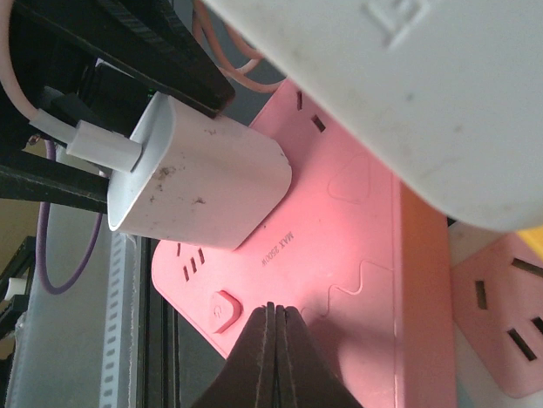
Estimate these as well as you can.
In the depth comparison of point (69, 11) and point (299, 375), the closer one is point (299, 375).
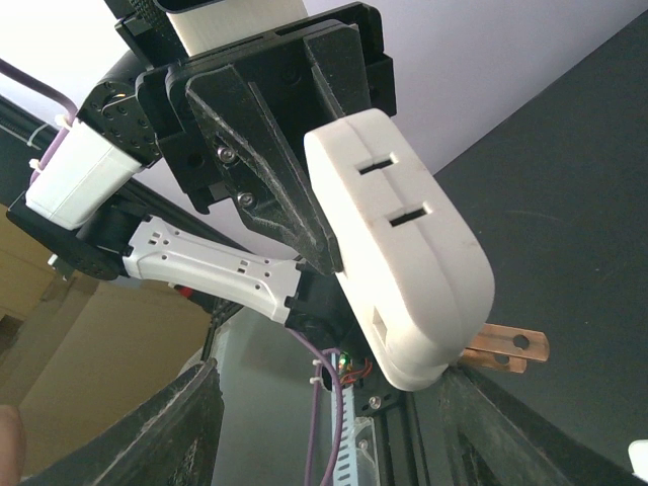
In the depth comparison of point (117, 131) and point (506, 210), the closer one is point (117, 131).
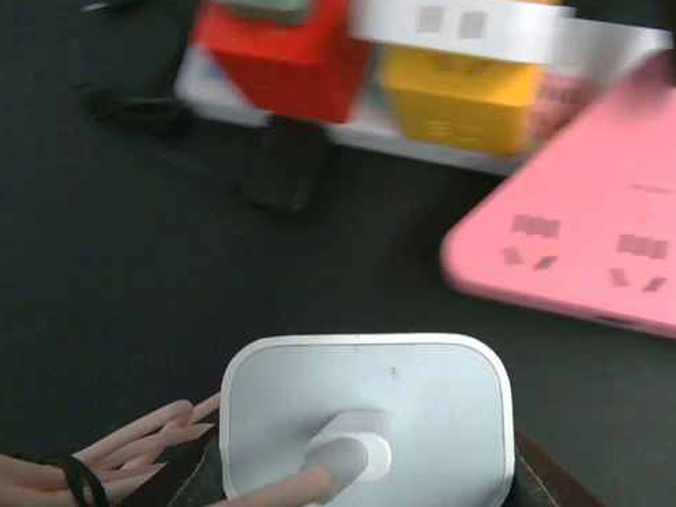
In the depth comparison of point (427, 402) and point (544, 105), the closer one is point (427, 402).
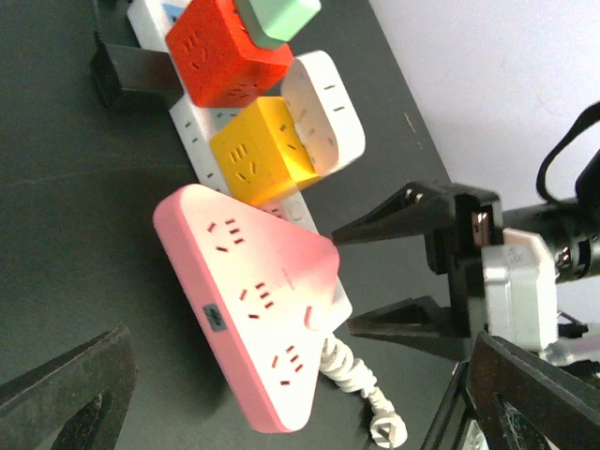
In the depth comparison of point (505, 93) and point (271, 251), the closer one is point (271, 251).
